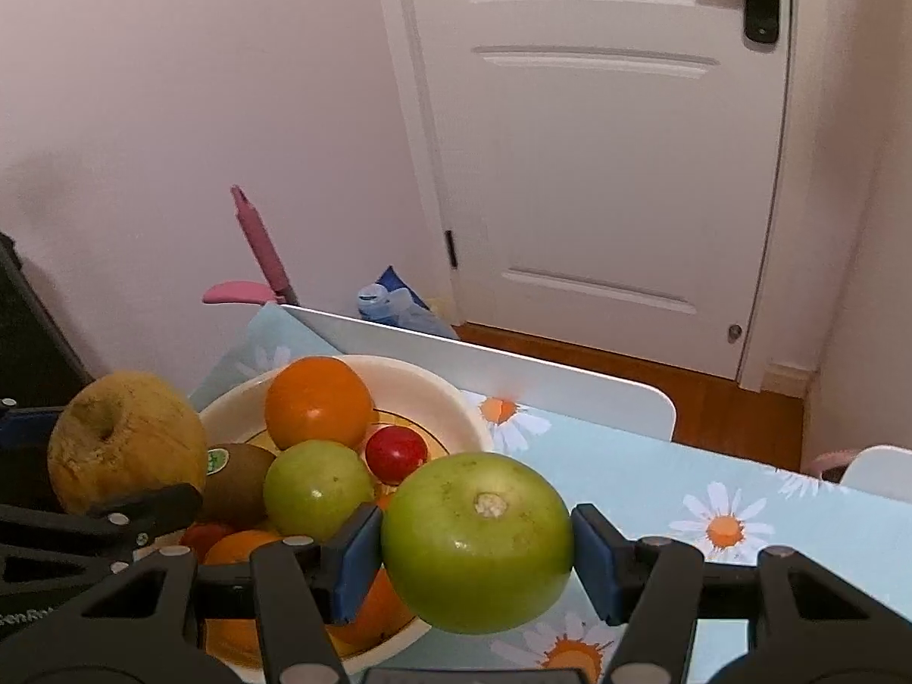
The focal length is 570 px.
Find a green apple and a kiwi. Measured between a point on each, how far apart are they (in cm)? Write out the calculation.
Green apple: pixel (475, 532), depth ≈ 11.7 cm
Kiwi: pixel (235, 466), depth ≈ 27.6 cm
Offset across the image ≈ 12.5 cm
Depth offset = 27.6 - 11.7 = 15.9 cm
Total distance = √(offset across the image² + depth offset²) = √(12.5² + 15.9²) = 20.2 cm
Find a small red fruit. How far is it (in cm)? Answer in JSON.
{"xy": [395, 450], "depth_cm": 28.7}
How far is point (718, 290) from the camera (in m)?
1.169
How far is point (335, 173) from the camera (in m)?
1.060
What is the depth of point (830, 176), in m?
0.865
